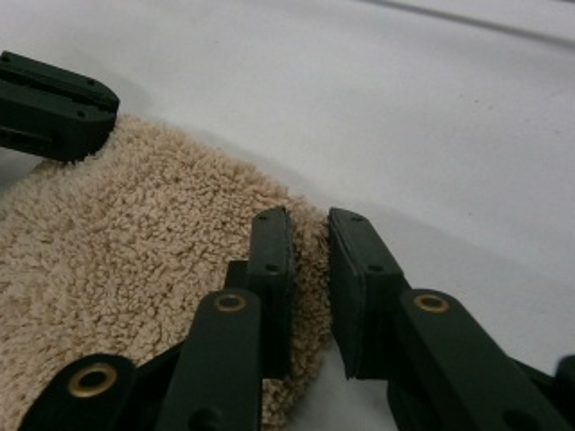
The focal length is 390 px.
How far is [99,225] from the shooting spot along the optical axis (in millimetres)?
111

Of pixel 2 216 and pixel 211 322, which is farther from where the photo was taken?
pixel 2 216

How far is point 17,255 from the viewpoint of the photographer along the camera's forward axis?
11.2cm

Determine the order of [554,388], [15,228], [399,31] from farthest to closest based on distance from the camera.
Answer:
[399,31], [15,228], [554,388]

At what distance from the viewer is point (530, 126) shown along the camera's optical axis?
120mm

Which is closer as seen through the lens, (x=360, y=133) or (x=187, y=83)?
(x=360, y=133)

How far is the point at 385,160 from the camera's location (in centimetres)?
12.7

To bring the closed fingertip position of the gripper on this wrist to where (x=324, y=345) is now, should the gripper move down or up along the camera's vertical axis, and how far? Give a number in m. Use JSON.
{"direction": "down", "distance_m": 0.024}

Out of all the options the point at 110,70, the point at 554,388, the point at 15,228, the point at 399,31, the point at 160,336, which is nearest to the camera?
the point at 554,388

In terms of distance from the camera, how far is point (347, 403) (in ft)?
0.327

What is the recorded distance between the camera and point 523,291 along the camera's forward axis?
0.102 metres

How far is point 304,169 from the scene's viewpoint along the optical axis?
0.434ft

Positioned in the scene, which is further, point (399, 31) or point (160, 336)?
point (399, 31)

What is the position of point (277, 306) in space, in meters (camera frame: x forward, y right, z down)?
(0.072, -0.002, 0.017)

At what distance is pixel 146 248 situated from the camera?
102mm

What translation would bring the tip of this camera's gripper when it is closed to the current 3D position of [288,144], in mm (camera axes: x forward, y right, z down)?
(25, -5, -31)

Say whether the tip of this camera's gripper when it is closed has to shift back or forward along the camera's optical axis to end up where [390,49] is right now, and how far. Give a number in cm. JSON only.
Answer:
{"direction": "forward", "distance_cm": 3.3}

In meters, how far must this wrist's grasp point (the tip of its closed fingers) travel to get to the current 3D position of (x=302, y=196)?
0.016

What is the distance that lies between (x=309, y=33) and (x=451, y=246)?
0.103 meters

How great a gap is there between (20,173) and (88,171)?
62 mm

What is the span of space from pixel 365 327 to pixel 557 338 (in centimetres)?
5.6

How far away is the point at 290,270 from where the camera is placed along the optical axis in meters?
0.077

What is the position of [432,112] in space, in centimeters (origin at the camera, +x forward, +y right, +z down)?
(13.0, 4.8, -3.4)

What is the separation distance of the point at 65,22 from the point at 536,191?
0.235m

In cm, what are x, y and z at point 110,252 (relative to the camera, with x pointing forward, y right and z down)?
(10.4, -4.8, 1.0)

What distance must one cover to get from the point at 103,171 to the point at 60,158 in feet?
0.074

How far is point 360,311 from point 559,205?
0.074 meters
